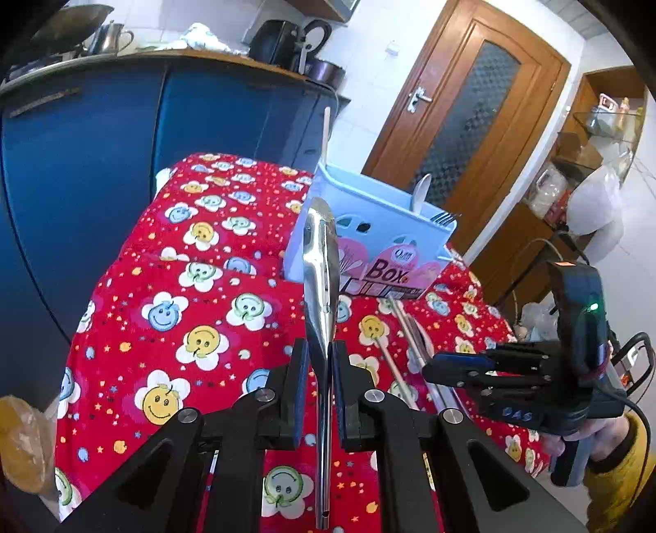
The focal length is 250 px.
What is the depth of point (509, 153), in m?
1.063
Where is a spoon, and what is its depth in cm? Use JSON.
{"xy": [422, 193], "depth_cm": 27.0}
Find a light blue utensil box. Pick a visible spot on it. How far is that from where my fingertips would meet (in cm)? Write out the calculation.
Where the fingertips would meet: at (322, 346), depth ≈ 13.1 cm
Light blue utensil box: at (369, 242), depth ≈ 23.2 cm
Forward = object depth - fingertip depth = 23.2 - 13.1 = 10.1 cm
Right of the fingertips ≈ 4.4 cm
Down from the fingertips ≈ -7.1 cm
Distance = √(forward² + right² + down²) = √(10.1² + 4.4² + (-7.1)²) = 13.1 cm
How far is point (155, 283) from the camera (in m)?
0.188
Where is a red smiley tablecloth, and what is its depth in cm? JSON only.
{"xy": [164, 328], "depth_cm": 16.6}
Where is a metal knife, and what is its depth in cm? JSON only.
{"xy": [322, 279], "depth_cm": 13.3}
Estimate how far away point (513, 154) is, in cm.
105.0
